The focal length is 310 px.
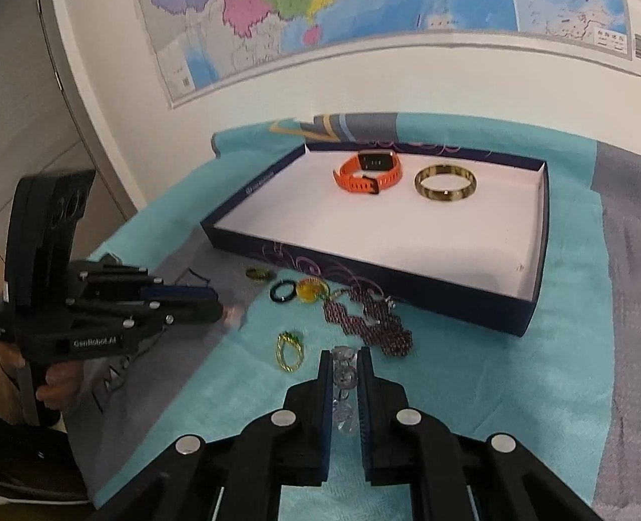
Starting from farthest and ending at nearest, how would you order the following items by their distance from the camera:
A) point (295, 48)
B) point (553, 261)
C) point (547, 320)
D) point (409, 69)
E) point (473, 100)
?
point (295, 48) → point (409, 69) → point (473, 100) → point (553, 261) → point (547, 320)

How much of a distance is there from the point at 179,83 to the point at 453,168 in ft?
2.188

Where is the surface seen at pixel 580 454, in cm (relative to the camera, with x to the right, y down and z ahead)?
(12.5, 9.2, 8.4)

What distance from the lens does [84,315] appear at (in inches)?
5.43

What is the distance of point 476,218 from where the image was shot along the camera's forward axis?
0.232 meters

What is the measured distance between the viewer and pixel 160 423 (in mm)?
170

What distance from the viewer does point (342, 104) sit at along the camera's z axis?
16.50 inches

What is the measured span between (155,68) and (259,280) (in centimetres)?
75.7

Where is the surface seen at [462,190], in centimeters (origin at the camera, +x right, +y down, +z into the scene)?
(12.6, -6.5, 25.1)

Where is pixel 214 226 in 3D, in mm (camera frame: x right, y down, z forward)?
(-112, -37, 310)

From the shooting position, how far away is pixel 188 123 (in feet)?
2.268

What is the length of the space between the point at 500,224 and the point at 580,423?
0.168 m

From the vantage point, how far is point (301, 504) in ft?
0.377

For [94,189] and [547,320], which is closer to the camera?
[547,320]

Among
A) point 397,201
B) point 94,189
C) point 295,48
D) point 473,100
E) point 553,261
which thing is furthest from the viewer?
point 94,189

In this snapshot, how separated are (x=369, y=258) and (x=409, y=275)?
66 mm

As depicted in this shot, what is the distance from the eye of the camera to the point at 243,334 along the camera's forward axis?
212mm

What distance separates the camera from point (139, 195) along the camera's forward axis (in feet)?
4.250

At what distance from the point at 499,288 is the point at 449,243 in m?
0.056

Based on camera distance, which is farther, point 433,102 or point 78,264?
point 433,102

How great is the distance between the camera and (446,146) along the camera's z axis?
0.284 meters

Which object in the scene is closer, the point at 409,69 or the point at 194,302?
the point at 194,302

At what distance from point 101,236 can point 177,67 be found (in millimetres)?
1000
